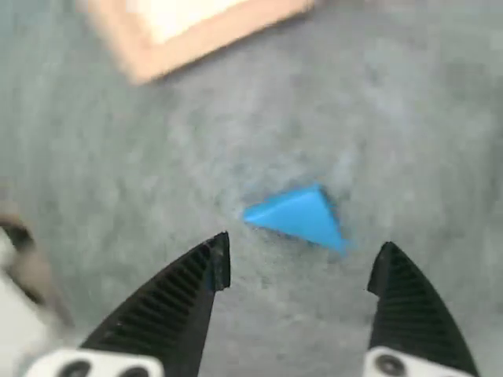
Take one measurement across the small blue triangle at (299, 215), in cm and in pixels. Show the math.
Real size ≈ 2.3 cm
Edges: (293, 236), (309, 186)
Size in pixels = sqrt((309 - 293)^2 + (236 - 186)^2) = 52 px
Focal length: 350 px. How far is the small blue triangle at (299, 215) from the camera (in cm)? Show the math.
Distance from the camera = focal length * real size / size in pixels = 350 * 2.3 / 52 = 15.5 cm
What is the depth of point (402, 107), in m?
0.130
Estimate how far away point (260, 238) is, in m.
0.162
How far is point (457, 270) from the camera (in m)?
0.161
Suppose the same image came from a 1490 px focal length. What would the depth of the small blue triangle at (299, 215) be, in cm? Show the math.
Distance from the camera = focal length * real size / size in pixels = 1490 * 2.3 / 52 = 65.9 cm
